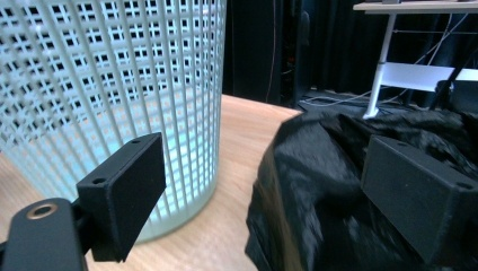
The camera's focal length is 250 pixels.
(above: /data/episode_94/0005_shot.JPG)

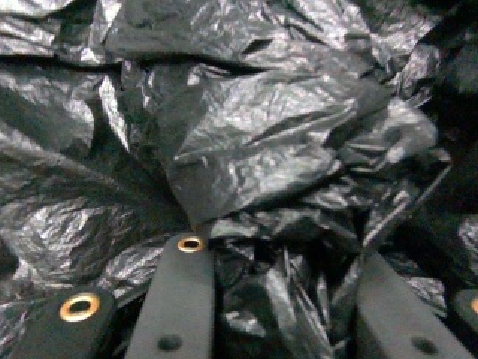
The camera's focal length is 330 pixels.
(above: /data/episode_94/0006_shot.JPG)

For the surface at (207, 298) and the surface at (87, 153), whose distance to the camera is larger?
surface at (87, 153)
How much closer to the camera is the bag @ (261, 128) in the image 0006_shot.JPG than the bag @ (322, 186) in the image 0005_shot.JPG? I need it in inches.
3.6
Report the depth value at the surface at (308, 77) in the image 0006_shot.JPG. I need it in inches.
3.4
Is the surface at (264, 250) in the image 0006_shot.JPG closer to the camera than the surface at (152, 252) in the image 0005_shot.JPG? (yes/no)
yes
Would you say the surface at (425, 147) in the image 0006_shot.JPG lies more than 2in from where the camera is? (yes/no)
yes
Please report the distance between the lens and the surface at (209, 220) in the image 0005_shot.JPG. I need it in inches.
10.5
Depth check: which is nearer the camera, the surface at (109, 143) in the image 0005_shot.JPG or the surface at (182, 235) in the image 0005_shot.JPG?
surface at (109, 143) in the image 0005_shot.JPG
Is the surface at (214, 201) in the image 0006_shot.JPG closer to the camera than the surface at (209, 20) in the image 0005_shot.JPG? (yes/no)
yes
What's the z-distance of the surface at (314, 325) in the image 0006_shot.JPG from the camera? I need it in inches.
2.8
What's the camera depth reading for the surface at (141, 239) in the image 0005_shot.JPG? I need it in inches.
9.6
